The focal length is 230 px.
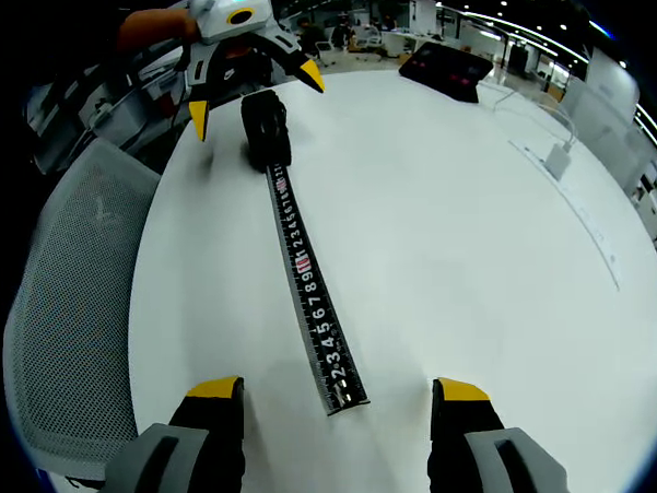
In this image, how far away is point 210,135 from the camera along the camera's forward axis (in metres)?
0.349

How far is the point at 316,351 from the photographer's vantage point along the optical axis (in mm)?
128

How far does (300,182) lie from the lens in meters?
0.229

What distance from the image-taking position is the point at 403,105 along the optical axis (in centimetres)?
32.7

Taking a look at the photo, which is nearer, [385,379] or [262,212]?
[385,379]

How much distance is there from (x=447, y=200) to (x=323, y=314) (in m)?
0.157

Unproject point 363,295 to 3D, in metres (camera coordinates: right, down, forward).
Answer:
(0.024, 0.034, 0.156)

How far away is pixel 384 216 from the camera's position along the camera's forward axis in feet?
0.631

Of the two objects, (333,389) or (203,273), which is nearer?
(333,389)

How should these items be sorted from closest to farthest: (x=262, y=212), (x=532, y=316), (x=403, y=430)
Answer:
(x=403, y=430), (x=532, y=316), (x=262, y=212)

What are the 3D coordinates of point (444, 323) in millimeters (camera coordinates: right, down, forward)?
(79, 51, 137)

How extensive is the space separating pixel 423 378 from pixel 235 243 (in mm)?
183

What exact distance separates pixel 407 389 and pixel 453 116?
1.307 ft

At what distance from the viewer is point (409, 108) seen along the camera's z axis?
319mm

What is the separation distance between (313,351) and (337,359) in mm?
17

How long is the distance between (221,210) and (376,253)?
16.2 cm

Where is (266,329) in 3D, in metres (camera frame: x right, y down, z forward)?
(-0.044, 0.057, 0.149)

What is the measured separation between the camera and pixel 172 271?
0.187 m

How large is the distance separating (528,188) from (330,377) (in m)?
0.306

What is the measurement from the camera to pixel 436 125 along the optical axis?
28.4cm

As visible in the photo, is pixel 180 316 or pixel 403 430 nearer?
pixel 403 430

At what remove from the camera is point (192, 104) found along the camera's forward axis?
0.187 metres

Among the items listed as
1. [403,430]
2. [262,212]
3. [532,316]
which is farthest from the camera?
[262,212]
